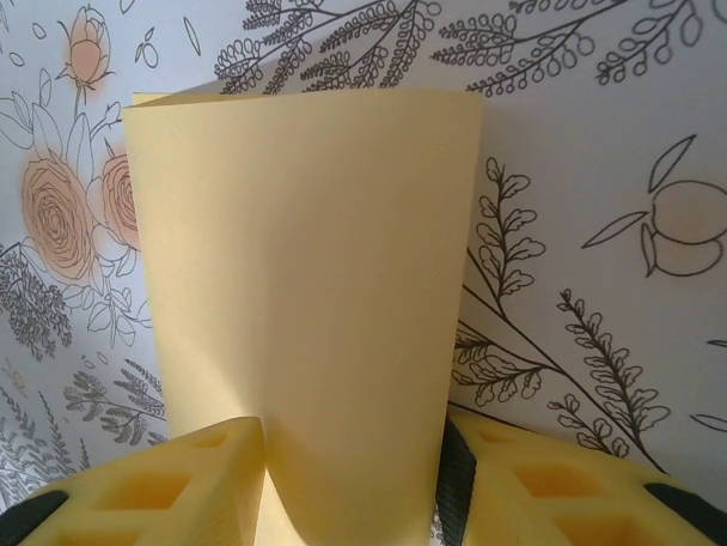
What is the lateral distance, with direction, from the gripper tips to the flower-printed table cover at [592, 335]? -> right 1.5 inches
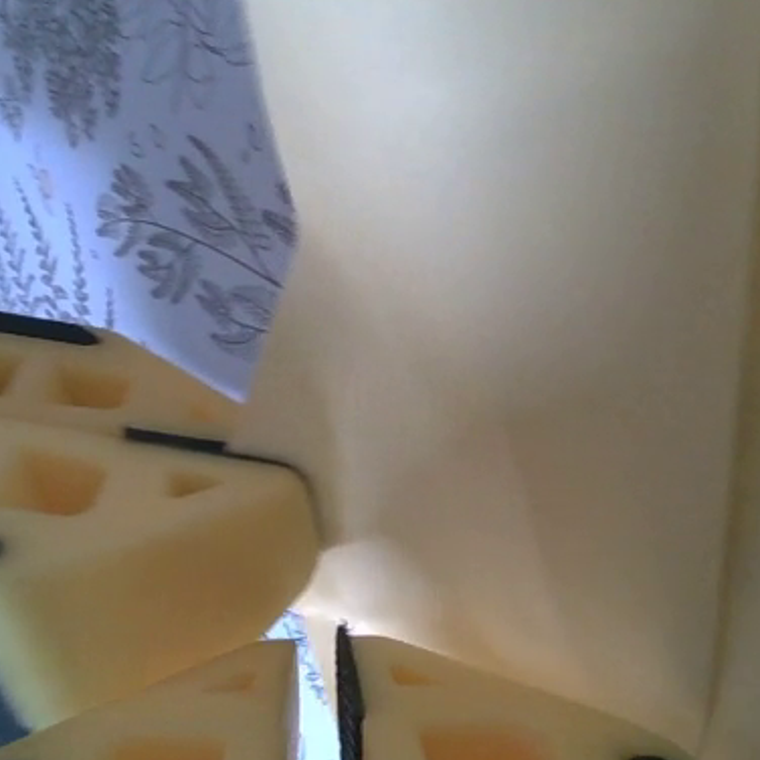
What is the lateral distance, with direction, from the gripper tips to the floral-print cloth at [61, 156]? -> left 2.4 inches
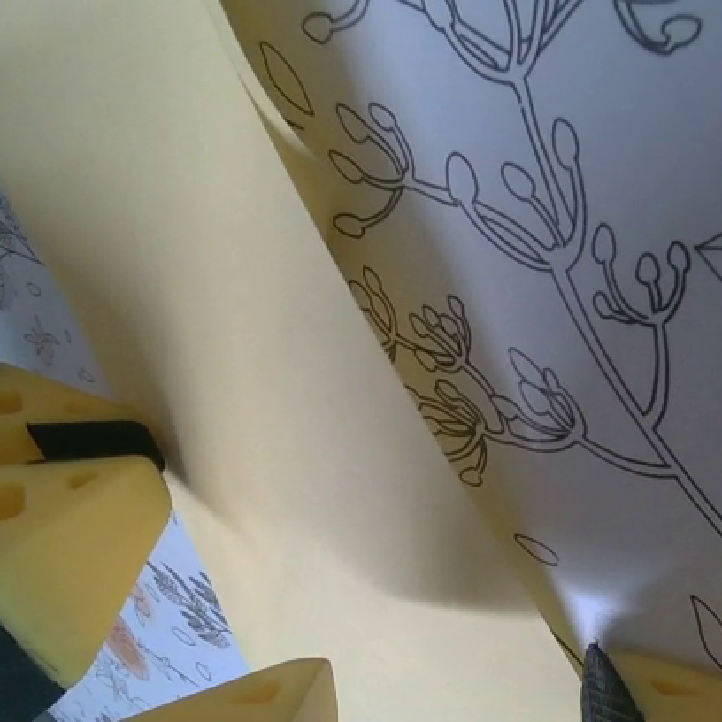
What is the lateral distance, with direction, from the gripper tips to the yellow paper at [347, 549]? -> left 0.8 inches
